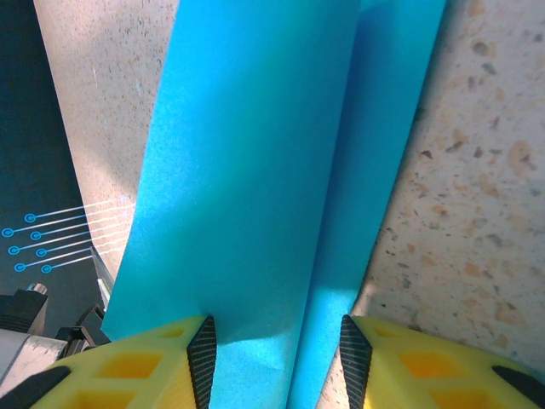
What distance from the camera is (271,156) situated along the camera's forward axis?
8.3 centimetres

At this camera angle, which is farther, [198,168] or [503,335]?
[198,168]

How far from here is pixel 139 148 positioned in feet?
0.766

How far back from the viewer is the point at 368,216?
0.082m

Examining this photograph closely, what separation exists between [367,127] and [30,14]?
719 millimetres

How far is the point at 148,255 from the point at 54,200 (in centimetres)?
67.2

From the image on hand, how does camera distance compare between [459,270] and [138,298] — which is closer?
[459,270]

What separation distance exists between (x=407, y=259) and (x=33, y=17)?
2.416ft

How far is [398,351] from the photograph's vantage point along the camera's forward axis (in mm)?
68

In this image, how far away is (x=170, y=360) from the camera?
0.065m

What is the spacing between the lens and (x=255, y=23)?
0.240 feet

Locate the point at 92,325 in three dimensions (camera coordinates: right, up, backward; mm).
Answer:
(-242, -158, -441)

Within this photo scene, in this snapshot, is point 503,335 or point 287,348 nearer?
point 503,335

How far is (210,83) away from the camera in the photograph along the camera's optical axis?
7.9 centimetres

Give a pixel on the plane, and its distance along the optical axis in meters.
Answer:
[256,170], 0.085 meters

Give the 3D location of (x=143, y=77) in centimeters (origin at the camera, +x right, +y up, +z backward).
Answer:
(-7.6, 7.6, -19.3)

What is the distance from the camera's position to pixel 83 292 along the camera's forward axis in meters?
0.717

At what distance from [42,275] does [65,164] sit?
227 millimetres
